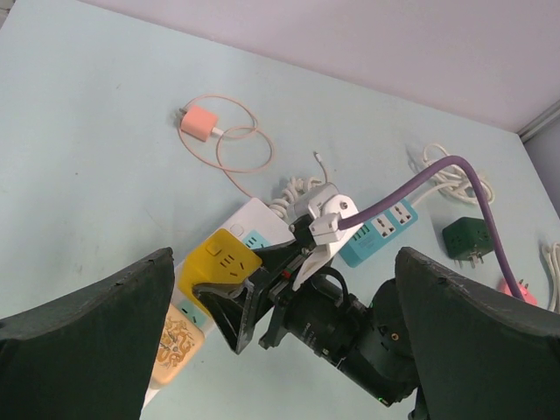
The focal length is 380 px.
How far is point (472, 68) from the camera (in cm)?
79.3
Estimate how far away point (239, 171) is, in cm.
56.4
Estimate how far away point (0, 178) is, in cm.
42.9
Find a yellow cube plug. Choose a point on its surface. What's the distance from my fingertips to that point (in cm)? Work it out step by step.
Where the fingertips would meet: pixel (283, 258), depth ≈ 14.9 cm
Yellow cube plug: pixel (221, 258), depth ≈ 37.8 cm
Ahead = object depth − fingertip depth = 37.8 − 14.9 = 22.9 cm
Right of the fingertips ≈ -6.5 cm
Down from the fingertips ≈ 2.9 cm
Straight-line distance = √(ahead² + right² + down²) = √(22.9² + (-6.5)² + 2.9²) = 24.0 cm
